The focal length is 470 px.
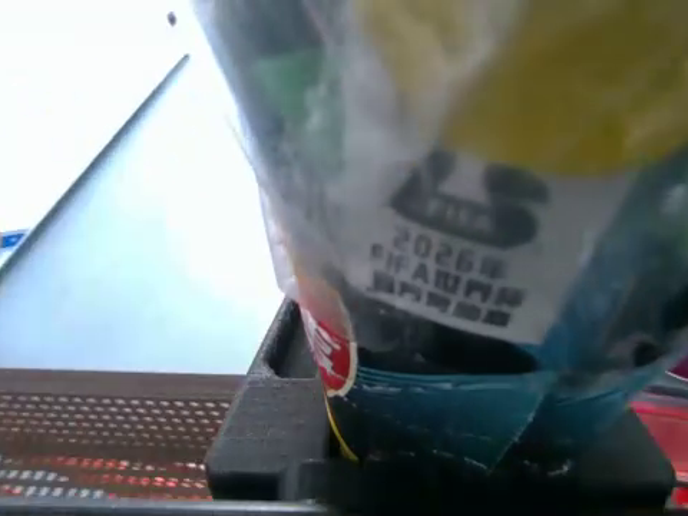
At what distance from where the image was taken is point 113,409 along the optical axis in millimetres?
339

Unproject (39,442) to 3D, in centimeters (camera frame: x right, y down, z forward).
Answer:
(-23.7, 14.4, 37.5)

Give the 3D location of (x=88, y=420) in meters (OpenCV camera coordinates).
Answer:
(-0.187, 0.119, 0.351)

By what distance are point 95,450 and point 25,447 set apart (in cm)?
6.0

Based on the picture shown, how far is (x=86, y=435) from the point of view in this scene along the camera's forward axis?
363mm

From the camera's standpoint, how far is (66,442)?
37.1 centimetres

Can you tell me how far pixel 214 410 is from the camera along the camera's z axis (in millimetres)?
326

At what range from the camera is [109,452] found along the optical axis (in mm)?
371

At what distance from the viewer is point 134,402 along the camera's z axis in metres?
0.330

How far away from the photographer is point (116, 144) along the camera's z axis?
1.911 m

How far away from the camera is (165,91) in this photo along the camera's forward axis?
6.890 ft

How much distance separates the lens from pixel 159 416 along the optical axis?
337 millimetres

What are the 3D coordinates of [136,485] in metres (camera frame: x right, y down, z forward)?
(-0.158, 0.174, 0.363)
